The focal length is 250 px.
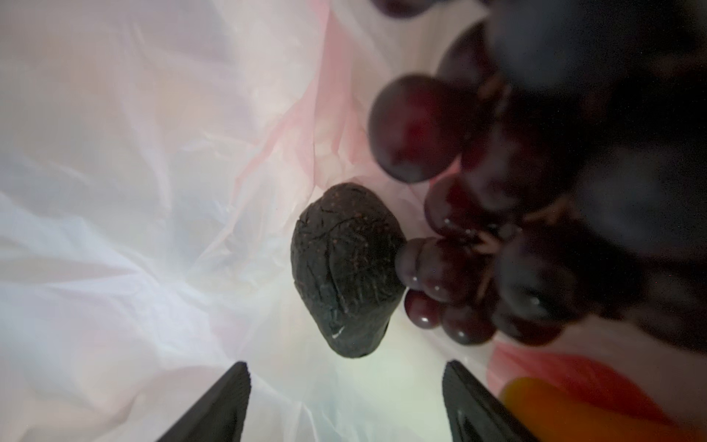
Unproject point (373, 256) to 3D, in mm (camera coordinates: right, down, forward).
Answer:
(11, 8, 100)

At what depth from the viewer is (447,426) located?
0.189 m

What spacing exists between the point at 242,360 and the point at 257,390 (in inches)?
1.33

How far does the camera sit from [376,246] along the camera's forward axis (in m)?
0.100

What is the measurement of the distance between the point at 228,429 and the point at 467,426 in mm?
75

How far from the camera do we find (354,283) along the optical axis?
0.325 feet

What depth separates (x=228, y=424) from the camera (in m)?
0.078

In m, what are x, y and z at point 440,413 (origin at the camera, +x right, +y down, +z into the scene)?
(0.071, 0.127, 0.187)

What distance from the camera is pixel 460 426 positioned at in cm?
8.1

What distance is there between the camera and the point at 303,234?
104 millimetres

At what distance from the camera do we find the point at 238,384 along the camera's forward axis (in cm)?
8.3

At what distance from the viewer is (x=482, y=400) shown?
0.071 metres
